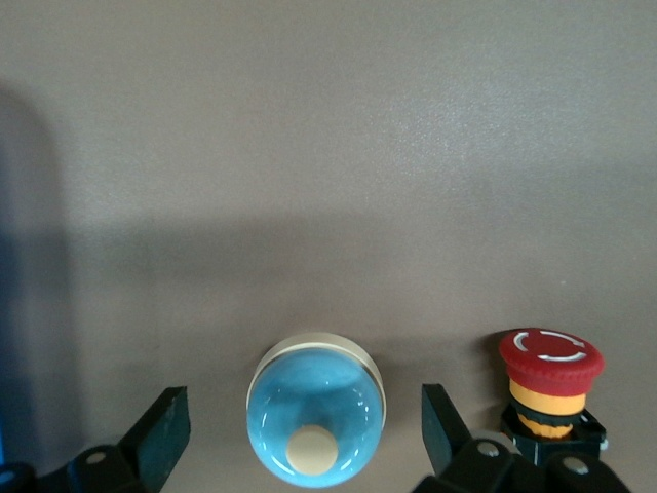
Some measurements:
In the camera image, is it false that the red push button at pixel (551, 385) isn't on the blue bell's right?
yes

If the blue bell and the red push button at pixel (551, 385) were swept leftward together in the camera's view, which of the red push button at pixel (551, 385) or the blue bell would be at the back, liable to be bumped from behind?
the red push button

